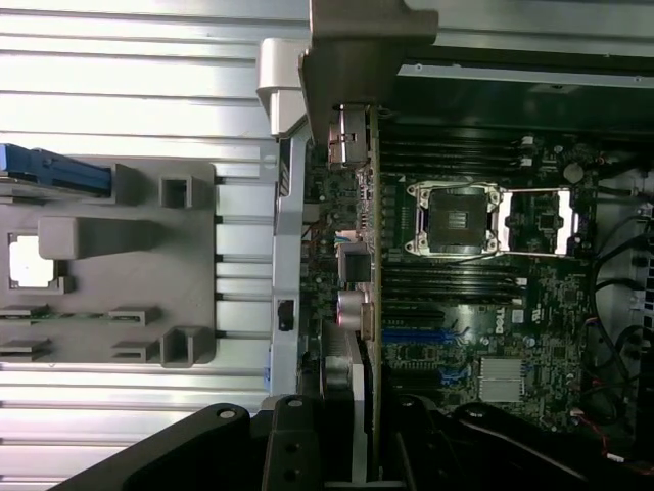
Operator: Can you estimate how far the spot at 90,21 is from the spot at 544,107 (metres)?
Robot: Roughly 0.434 m in a straight line.
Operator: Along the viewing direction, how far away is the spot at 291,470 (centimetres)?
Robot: The depth is 7.8 cm.
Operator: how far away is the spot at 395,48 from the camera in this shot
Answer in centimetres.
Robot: Looks like 9.7 cm.
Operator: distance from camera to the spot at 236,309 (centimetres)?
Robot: The camera is 41.7 cm from the spot at 236,309.
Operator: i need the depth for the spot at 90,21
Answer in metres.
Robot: It's roughly 0.399 m from the lens.
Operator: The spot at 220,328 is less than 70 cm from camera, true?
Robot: Yes.
